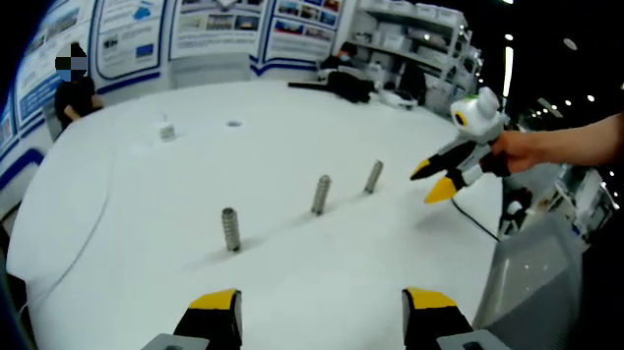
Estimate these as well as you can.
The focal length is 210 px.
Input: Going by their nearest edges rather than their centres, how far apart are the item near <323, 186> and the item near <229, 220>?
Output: 10.6cm.
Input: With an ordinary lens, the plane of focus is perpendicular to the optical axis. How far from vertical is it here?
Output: 33°.
